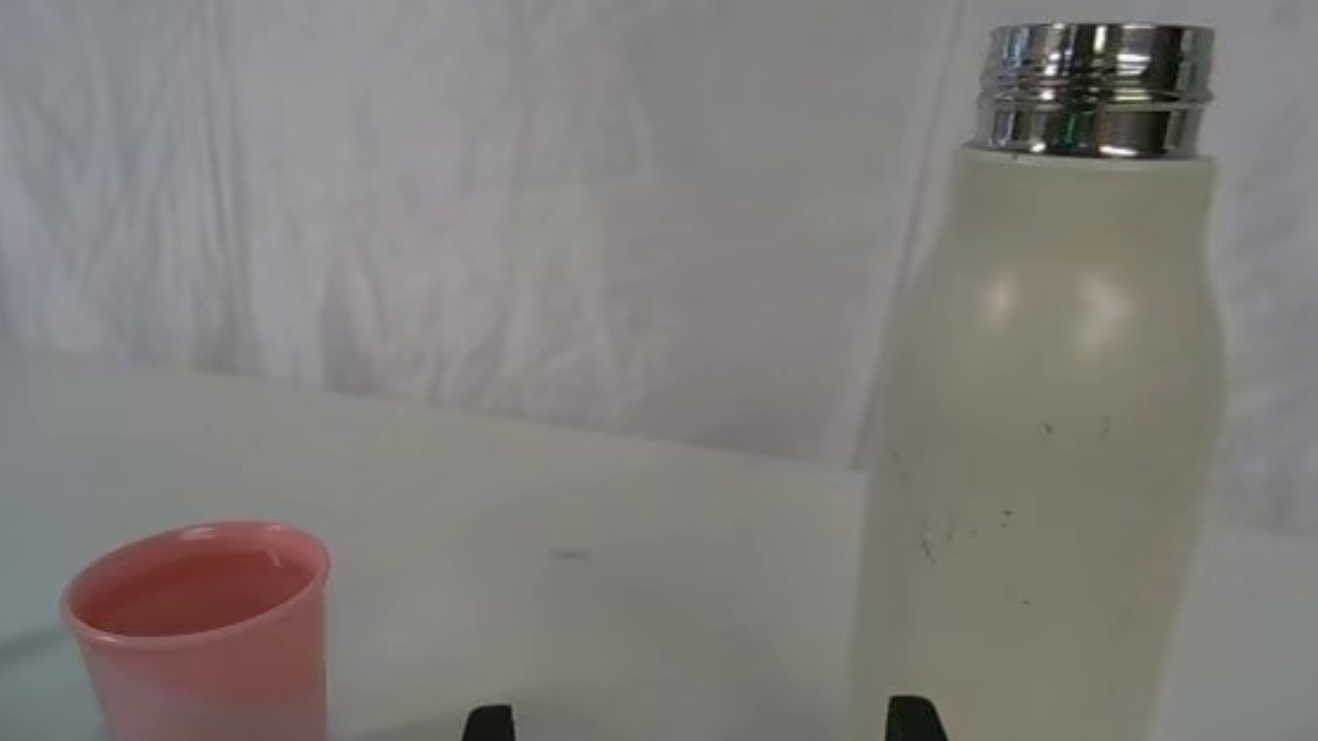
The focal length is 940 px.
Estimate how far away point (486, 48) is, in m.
0.624
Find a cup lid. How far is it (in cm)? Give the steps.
Pixel: (1099, 93)
Edge pixels: (983, 82), (1210, 94)
Size in the image = sqrt((1210 - 983)**2 + (94 - 82)**2) = 227 px
Actual size ~ 3.9 cm
Depth = focal length * actual size / size in the image = 940 * 3.9 / 227 = 16.1 cm
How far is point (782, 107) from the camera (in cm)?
56.6
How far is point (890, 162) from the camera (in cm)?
55.3
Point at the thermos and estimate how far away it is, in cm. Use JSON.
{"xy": [1039, 536], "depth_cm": 17.5}
